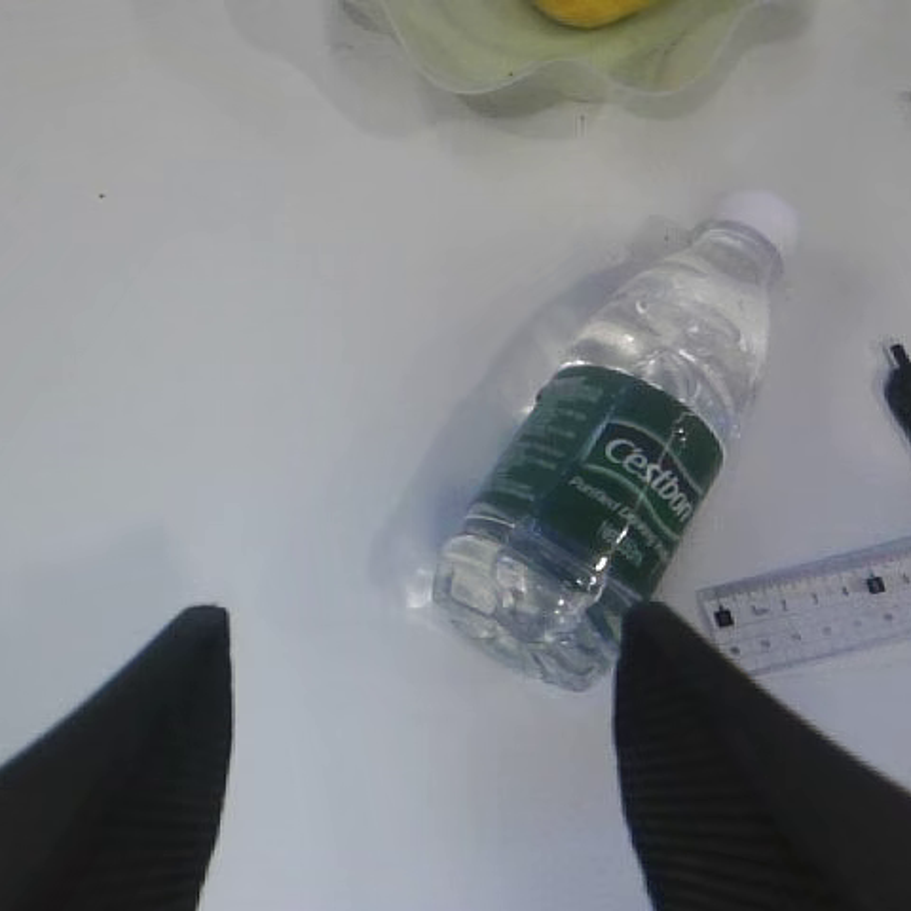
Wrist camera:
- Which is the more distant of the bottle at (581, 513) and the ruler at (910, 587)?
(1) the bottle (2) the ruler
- 2
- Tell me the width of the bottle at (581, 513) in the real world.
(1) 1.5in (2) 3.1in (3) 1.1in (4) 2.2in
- 4
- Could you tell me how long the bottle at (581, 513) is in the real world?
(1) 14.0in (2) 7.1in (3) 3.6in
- 2
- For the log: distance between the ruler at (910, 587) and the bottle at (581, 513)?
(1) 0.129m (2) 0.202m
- 1
